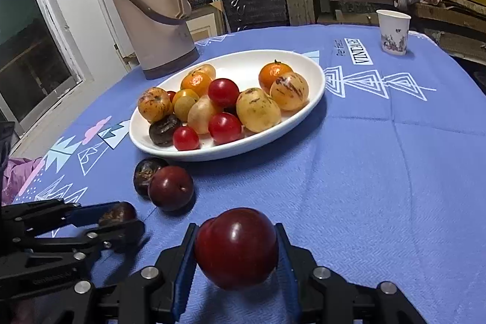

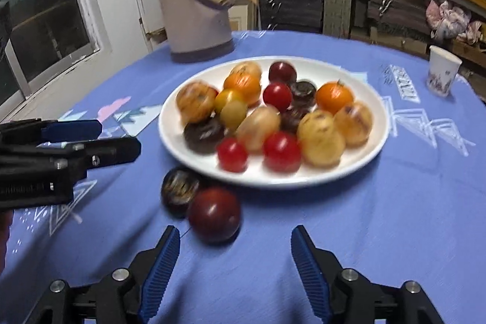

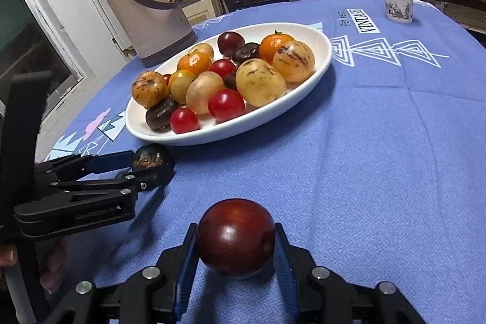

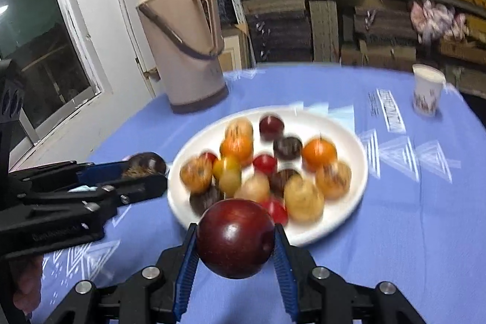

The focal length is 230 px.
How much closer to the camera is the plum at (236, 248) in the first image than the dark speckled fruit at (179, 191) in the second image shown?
3.6 inches
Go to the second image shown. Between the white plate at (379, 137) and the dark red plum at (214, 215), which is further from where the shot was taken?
the white plate
